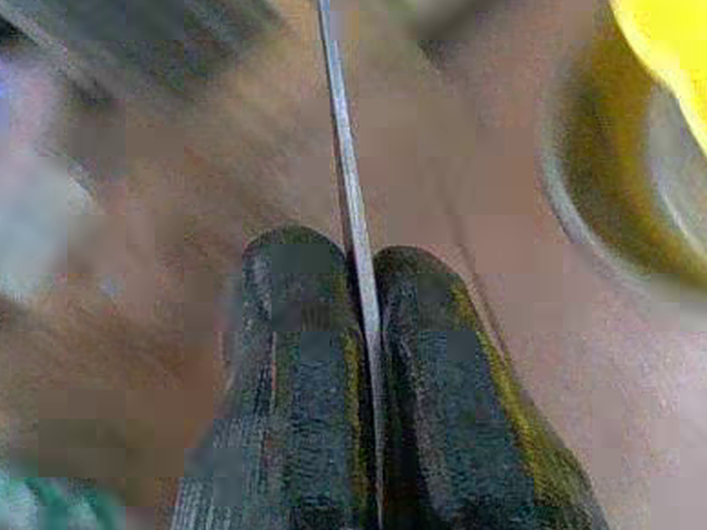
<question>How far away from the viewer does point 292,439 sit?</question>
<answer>6.0cm</answer>
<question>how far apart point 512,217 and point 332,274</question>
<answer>18.4cm</answer>
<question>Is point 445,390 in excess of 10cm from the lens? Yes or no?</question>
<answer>no</answer>
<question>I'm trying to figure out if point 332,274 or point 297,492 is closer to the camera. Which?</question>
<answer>point 297,492</answer>
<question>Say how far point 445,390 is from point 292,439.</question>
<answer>1.5cm</answer>
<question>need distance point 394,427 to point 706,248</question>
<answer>15.8cm</answer>
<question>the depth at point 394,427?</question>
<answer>6.8cm</answer>
